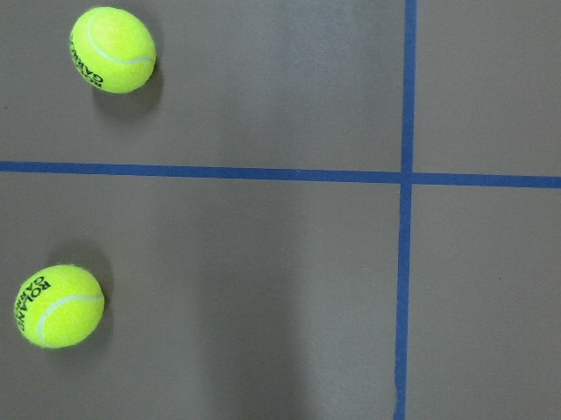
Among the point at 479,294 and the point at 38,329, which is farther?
the point at 479,294

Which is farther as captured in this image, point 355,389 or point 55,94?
point 55,94

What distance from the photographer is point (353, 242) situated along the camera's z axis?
1.192 ft

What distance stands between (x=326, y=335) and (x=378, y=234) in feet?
0.337

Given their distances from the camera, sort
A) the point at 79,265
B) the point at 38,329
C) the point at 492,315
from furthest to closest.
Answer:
the point at 79,265 → the point at 492,315 → the point at 38,329

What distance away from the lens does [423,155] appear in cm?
35.8

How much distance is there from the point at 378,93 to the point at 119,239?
0.899ft

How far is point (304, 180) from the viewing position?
1.205 feet

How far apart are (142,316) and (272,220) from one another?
15.1 centimetres

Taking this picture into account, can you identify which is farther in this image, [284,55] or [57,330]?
[284,55]

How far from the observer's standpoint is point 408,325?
0.359m

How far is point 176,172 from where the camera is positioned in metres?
0.377

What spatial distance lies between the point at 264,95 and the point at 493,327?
29.0cm

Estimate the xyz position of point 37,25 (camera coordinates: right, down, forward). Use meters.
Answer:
(-0.237, -0.178, 0.391)

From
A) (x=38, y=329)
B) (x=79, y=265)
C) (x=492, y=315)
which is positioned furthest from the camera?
(x=79, y=265)

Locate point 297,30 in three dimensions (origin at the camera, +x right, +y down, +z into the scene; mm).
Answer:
(15, -163, 369)

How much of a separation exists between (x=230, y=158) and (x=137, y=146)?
0.296 feet

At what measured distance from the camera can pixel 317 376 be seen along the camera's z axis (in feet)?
1.197

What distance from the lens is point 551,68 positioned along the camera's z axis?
0.350 m

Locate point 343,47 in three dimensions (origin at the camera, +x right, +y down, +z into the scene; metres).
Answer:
(0.056, -0.146, 0.365)

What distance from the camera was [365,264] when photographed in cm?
36.2

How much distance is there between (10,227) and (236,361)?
25.3 cm

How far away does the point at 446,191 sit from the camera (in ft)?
1.170
